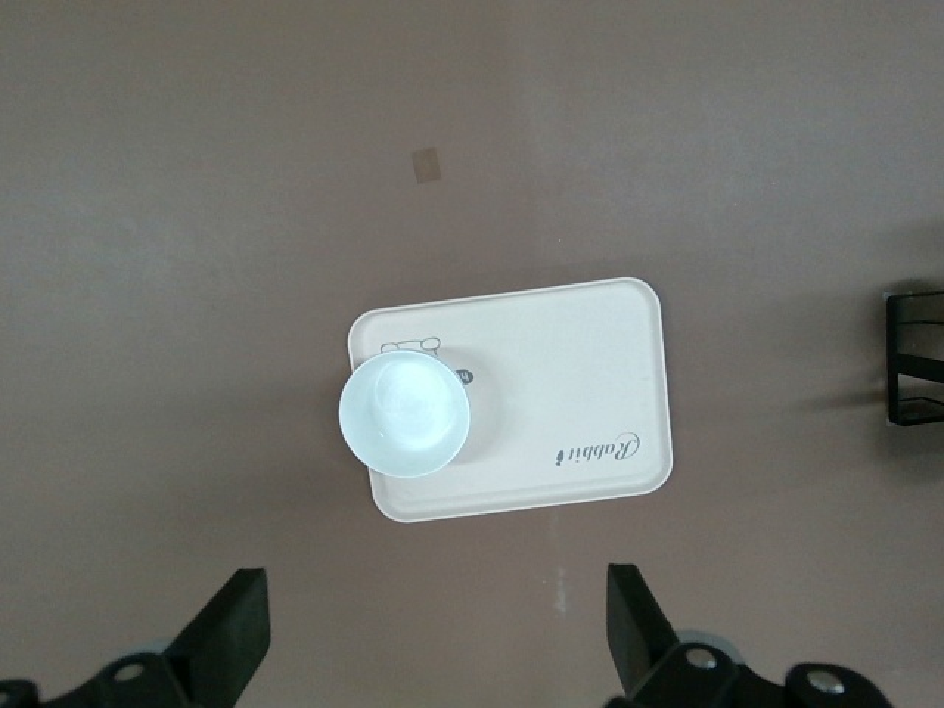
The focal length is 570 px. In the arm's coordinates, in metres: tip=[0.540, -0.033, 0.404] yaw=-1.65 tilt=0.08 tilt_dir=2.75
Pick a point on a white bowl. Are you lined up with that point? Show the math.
White bowl: pixel (404, 401)
Going straight down, the gripper lands at: (477, 353)
Offset right in the image ≈ -0.071 m
Offset up in the image ≈ -0.044 m
Image right, in the arm's axes = (cos(yaw), sin(yaw)) = (cos(-1.65), sin(-1.65)) = (-0.079, -0.997)
Image up, in the arm's axes = (-sin(yaw), cos(yaw)) = (0.997, -0.079)
Move = offset right × image right + offset up × image up = -0.071 × (-0.079, -0.997) + (-0.044) × (0.997, -0.079) = (-0.038, 0.074) m
New position = tip + move = (0.540, -0.033) + (-0.038, 0.074) = (0.502, 0.041) m
Distance to move = √((-0.038)² + 0.074²) = 0.083 m
Lined up (within 0.02 m)? 0.083 ≥ 0.02, so no
